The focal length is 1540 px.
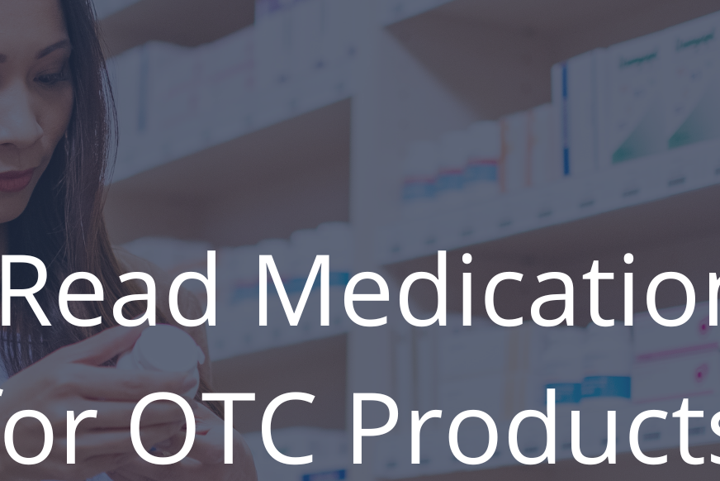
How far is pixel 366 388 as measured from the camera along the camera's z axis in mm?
2987

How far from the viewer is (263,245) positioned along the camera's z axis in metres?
3.44

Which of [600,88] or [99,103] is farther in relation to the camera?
[600,88]

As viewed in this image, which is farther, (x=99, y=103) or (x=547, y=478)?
(x=547, y=478)

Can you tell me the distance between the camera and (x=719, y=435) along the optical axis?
2328mm

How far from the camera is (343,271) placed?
3153 mm

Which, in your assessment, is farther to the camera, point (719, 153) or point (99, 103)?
point (719, 153)

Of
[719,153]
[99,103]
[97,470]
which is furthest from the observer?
[719,153]

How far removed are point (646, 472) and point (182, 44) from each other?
1850 millimetres

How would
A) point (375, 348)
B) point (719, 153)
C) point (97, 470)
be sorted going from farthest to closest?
point (375, 348)
point (719, 153)
point (97, 470)

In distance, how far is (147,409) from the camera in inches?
51.9

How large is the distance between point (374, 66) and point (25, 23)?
1673 millimetres

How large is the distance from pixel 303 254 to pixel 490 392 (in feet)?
2.24

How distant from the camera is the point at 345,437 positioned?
315 centimetres

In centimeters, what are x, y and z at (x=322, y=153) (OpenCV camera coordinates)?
(-9, -21, 371)

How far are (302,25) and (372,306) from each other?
2.32ft

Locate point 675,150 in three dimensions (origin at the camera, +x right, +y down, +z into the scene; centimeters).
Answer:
(51, -14, 250)

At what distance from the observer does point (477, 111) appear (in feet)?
10.5

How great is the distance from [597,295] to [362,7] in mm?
749

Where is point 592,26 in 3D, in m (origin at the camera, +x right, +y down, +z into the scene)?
(0.48, -0.44, 3.22)

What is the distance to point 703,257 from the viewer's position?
9.61ft

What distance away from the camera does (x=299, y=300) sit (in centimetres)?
322

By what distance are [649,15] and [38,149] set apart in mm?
1889
